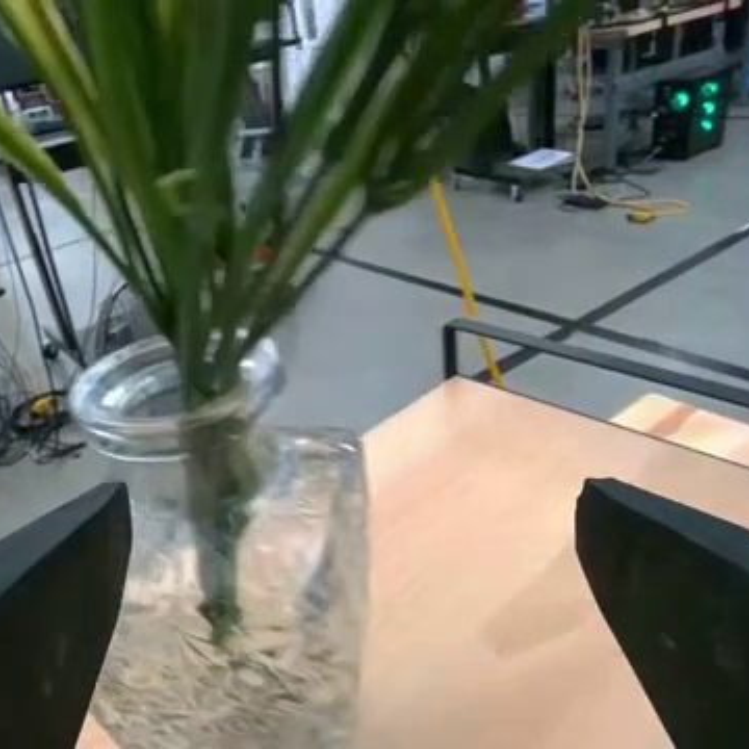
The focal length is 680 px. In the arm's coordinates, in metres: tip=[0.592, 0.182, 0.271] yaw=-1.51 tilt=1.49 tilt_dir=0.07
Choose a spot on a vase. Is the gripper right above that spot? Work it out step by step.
Vase: at (234, 652)
Where the gripper would land: below the picture
Gap right in the picture: about -0.026 m
Gap up in the picture: about 0.018 m
Picture right, in the arm's axes = (cos(yaw), sin(yaw)) = (cos(-1.51), sin(-1.51)) = (0.061, -0.998)
Picture up, in the arm's axes = (-sin(yaw), cos(yaw)) = (0.998, 0.061)
Move = gap right * picture right + gap up * picture up = -0.026 * (0.061, -0.998) + 0.018 * (0.998, 0.061) = (0.016, 0.027) m
New position = tip + move = (0.592, 0.182) + (0.016, 0.027) = (0.608, 0.209) m
Distance to move = sqrt(0.016^2 + 0.027^2) = 0.031 m
Lined up (within 0.02 m)? 0.031 >= 0.02, so no
